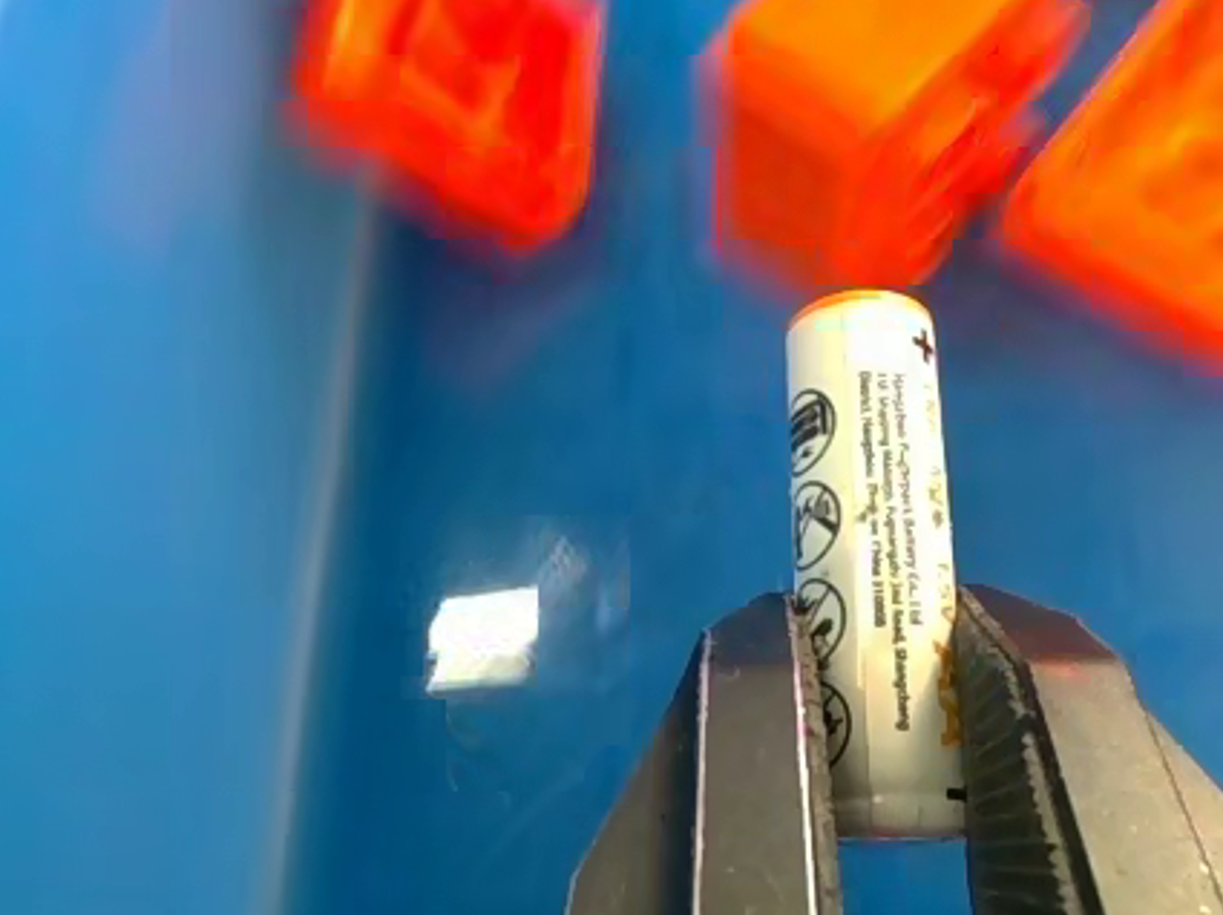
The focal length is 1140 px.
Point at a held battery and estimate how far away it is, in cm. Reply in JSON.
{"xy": [867, 545], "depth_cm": 10.2}
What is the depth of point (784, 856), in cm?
6.5
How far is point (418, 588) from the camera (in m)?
0.14
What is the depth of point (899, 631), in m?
0.10
